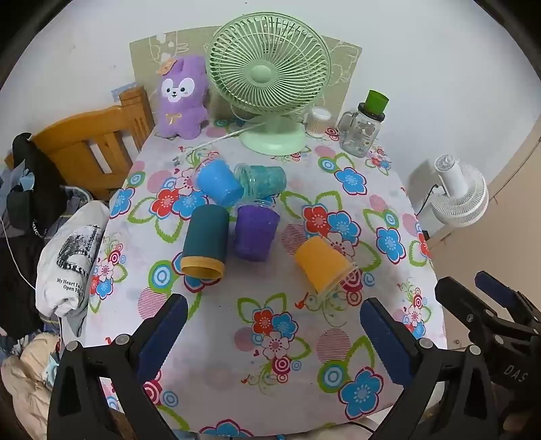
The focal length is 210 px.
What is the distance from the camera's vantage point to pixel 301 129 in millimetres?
506

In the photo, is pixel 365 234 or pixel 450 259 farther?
pixel 450 259

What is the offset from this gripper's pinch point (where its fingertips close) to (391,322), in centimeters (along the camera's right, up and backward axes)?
(5.6, -0.6, 5.0)

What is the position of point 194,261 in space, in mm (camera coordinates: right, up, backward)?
(-106, -35, -267)

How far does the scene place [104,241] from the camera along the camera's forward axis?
31.2 cm

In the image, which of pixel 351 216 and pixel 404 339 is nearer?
pixel 404 339

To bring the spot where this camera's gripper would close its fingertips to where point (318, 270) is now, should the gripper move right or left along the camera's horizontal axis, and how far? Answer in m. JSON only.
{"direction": "right", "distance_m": 0.064}

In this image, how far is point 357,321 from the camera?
0.999 ft

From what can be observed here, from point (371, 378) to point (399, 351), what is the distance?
0.290 meters

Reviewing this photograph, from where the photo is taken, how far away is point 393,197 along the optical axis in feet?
1.489

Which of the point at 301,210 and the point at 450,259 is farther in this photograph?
the point at 450,259

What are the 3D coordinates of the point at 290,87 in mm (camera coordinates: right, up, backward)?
(29, 242, -276)

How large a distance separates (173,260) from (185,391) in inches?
8.45

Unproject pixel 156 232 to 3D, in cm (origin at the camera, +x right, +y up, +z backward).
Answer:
(-21.2, 0.8, -33.8)

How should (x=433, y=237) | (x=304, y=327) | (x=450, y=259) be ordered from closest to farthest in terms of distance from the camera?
(x=304, y=327) → (x=450, y=259) → (x=433, y=237)

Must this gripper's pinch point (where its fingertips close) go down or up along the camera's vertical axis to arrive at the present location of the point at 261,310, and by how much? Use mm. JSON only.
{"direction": "down", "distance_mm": 77}

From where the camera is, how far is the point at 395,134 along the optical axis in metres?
0.579

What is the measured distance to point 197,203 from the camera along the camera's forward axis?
376 millimetres

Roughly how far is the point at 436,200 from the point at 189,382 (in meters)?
0.939

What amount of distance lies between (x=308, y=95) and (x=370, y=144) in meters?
0.251

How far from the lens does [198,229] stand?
11.57 inches

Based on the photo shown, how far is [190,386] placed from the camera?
0.751 feet

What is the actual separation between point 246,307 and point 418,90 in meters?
0.757

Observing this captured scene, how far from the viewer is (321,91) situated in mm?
294

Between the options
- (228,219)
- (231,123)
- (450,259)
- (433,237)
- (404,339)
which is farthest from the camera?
(433,237)

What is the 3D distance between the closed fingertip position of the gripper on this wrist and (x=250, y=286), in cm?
19.3

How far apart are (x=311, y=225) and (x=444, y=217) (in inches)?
24.94
